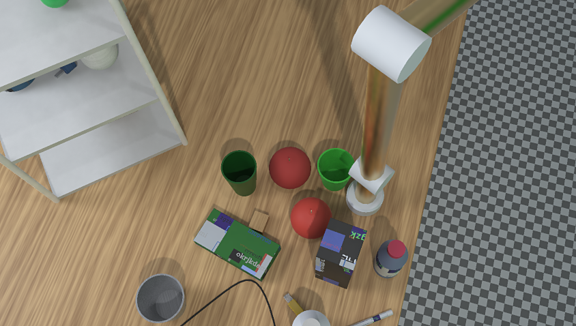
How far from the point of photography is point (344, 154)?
1118 mm

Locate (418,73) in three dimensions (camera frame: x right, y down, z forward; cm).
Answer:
(28.5, -19.4, 125.6)

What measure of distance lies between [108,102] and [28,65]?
0.205 m

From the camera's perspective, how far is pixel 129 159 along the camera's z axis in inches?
47.01

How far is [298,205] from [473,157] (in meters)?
1.012

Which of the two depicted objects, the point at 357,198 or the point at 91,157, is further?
the point at 91,157

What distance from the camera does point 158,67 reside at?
1.286 m

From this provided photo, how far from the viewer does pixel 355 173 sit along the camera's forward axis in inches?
39.40

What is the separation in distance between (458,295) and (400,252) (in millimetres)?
867

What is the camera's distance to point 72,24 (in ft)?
2.796

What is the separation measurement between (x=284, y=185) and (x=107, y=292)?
0.397 meters

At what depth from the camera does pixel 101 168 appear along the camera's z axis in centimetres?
118.9

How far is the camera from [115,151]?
3.943ft

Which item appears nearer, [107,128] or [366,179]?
[366,179]

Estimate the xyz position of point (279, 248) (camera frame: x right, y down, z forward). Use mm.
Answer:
(-16, 164, 1103)

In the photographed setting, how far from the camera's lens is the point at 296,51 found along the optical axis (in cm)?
128.9

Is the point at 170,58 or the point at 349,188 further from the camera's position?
the point at 170,58
